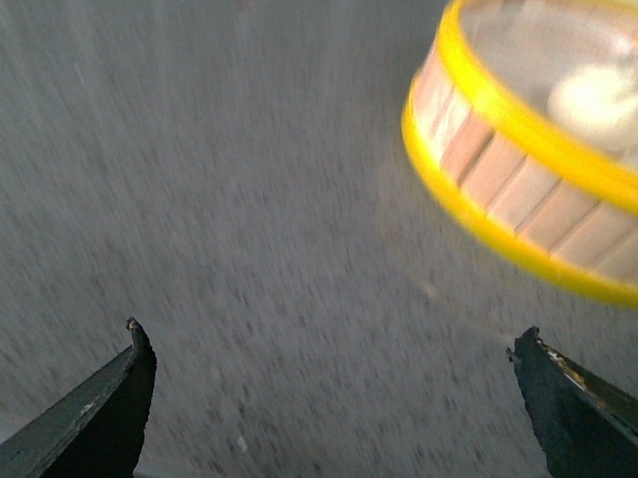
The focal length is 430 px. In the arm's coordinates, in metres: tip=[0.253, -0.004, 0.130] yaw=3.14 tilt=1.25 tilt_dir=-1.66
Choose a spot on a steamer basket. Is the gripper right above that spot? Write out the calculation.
Steamer basket: pixel (550, 200)
Spot straight below the gripper: (260, 450)
Gap right in the picture ≈ 0.113 m
Gap up in the picture ≈ 0.098 m
Picture right, in the arm's axes = (cos(yaw), sin(yaw)) = (cos(3.14), sin(3.14)) = (-1.000, 0.002)
Picture up, in the arm's axes = (-sin(yaw), cos(yaw)) = (-0.002, -1.000)
Move = gap right · picture right + gap up · picture up = 0.113 · (-1.000, 0.002) + 0.098 · (-0.002, -1.000) = (-0.113, -0.098) m
New position = tip + move = (0.253, -0.004) + (-0.113, -0.098) = (0.140, -0.102) m
Length of the move = √((-0.113)² + (-0.098)²) = 0.150 m
Lined up (within 0.02 m)? 0.150 ≥ 0.02, so no
